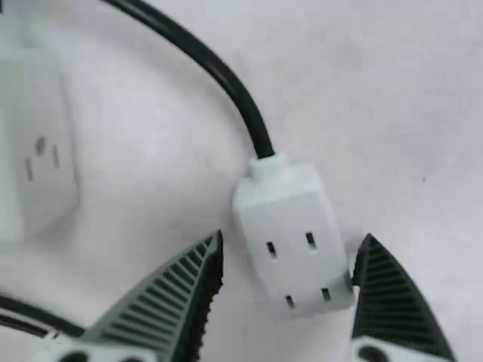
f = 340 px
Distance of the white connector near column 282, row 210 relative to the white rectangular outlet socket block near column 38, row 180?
Roughly 0.073 m.
